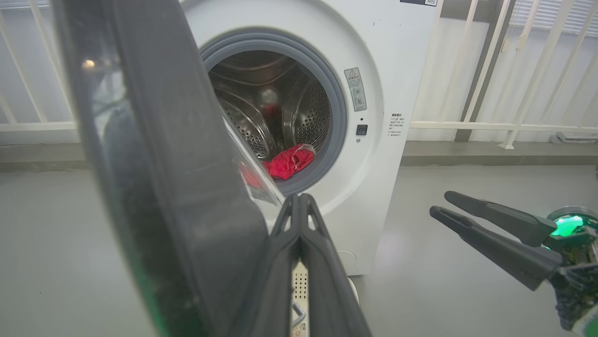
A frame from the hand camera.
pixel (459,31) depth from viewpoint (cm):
123.9
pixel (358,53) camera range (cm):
39.9
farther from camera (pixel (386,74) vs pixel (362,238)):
pixel (362,238)
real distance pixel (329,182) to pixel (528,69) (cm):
164.3
